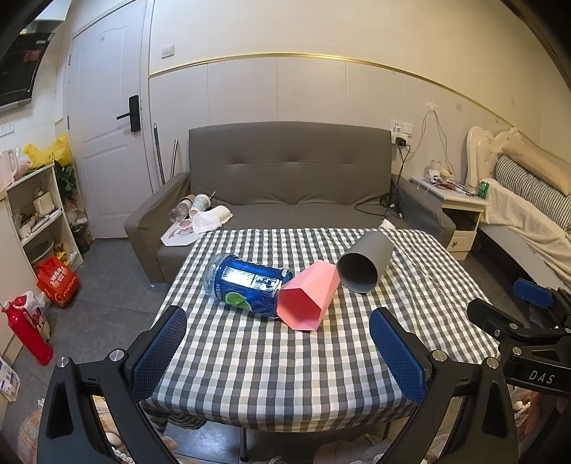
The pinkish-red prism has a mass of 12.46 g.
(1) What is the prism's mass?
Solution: The prism's mass is 12.46 g.
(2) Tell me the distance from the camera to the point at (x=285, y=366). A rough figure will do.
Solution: About 223 millimetres.
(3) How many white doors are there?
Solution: There is one white door.
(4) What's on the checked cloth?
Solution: Blue can-like object, pinkish-red prism, dark grey cylinder
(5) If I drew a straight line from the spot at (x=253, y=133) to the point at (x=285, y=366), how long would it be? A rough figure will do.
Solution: About 1140 millimetres.
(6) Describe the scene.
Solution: A table with a checked cloth stands in a living space, holding a blue can-like object, a pinkish-red prism and a dark grey cylinder. Behind it are a sofa against a pale wall and a white door, with shelves on the left and part of a bed on the right. Black gripper parts with dark blue pads show in the foreground.
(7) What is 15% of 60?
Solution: It's 9
